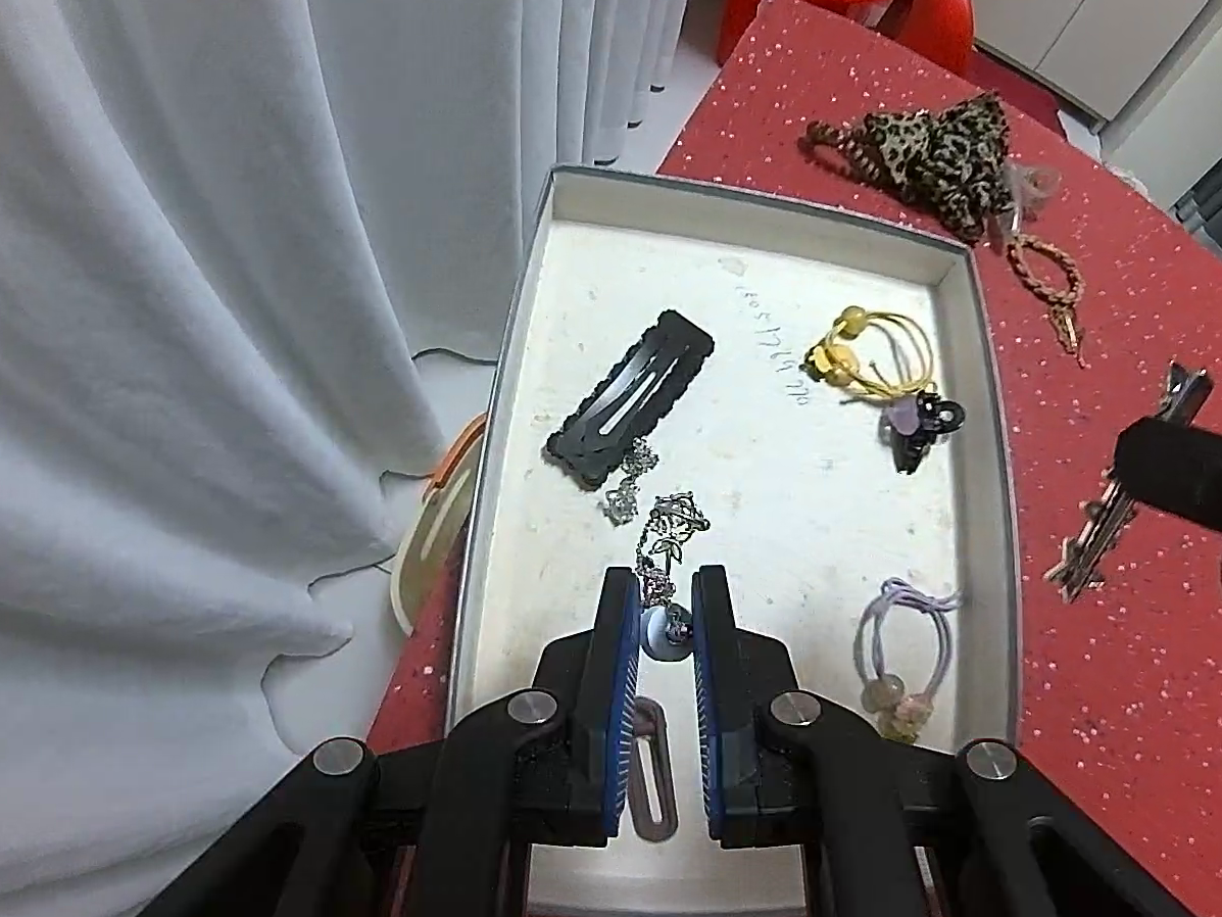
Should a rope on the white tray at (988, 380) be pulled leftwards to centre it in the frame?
yes

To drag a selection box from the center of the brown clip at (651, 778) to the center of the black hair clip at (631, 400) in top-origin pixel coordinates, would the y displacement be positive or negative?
negative

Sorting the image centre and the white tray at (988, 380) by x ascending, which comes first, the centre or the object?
the centre

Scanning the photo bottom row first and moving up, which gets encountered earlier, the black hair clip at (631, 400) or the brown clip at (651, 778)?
the brown clip

